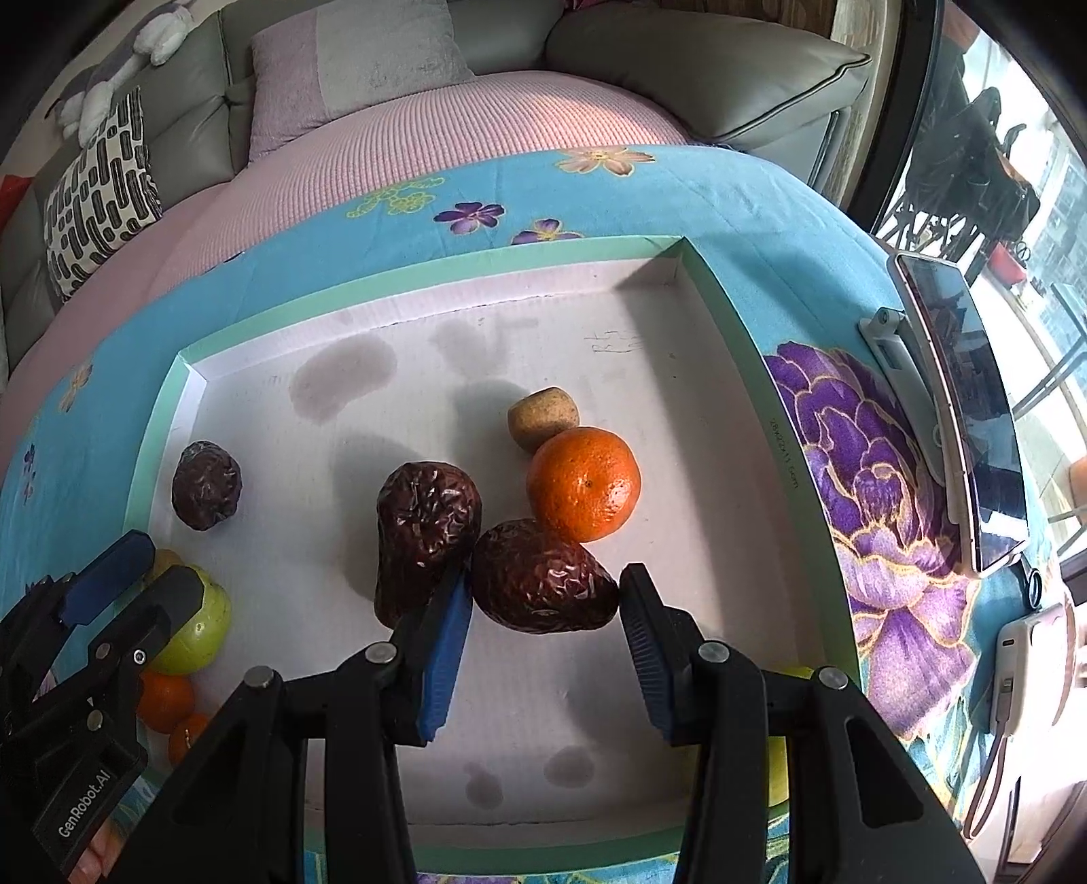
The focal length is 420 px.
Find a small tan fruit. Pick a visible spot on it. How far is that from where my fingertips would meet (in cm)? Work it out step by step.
Where the fingertips would meet: pixel (544, 582), depth ~ 12.9 cm
Small tan fruit: pixel (543, 417), depth ~ 14.0 cm
Ahead = object depth - fingertip depth = 14.0 - 12.9 = 1.1 cm
Right of the fingertips ~ 0.0 cm
Down from the fingertips ~ -5.4 cm
Straight-line distance = sqrt(ahead**2 + right**2 + down**2) = sqrt(1.1**2 + 0.0**2 + (-5.4)**2) = 5.5 cm
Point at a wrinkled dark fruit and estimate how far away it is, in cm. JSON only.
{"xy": [543, 577], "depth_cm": 10.7}
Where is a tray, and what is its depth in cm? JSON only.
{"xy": [727, 306], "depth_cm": 15.2}
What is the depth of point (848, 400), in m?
0.154
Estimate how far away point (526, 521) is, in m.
0.125
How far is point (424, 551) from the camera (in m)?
0.117
